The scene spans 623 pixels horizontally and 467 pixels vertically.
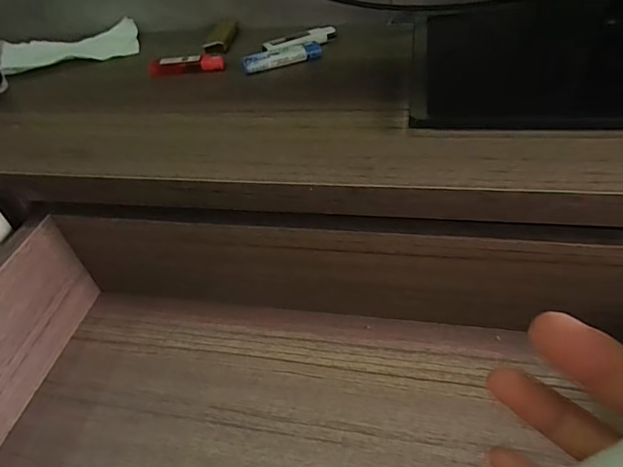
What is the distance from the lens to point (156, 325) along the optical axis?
17.42 inches

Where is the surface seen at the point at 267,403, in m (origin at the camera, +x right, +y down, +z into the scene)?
(-0.036, 0.141, 0.373)

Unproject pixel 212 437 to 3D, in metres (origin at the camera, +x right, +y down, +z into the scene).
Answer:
(-0.078, 0.161, 0.356)

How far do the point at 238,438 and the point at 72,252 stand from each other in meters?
0.242

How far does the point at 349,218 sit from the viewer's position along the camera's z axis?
341 millimetres

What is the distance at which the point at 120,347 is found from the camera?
429 mm

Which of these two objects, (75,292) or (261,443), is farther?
(75,292)

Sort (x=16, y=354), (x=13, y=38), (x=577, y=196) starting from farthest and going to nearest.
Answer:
(x=13, y=38), (x=16, y=354), (x=577, y=196)

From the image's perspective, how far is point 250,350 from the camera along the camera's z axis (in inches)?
16.11

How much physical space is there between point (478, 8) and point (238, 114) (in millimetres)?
290

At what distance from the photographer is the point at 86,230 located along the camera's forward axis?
0.414 meters

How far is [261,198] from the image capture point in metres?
0.329

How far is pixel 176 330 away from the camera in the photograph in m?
0.435

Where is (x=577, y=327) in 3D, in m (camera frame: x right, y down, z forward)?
(0.075, 0.027, 0.128)

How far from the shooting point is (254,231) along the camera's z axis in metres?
0.374

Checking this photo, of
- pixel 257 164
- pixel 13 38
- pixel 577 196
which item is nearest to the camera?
pixel 577 196

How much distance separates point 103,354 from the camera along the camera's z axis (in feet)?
1.386

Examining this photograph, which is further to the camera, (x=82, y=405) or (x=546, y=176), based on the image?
(x=82, y=405)

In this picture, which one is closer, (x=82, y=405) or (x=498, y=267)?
(x=498, y=267)

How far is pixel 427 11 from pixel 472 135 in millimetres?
231

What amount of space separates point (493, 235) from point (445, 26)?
0.288 metres

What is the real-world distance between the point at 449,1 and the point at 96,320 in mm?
500

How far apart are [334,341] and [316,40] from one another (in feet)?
1.014
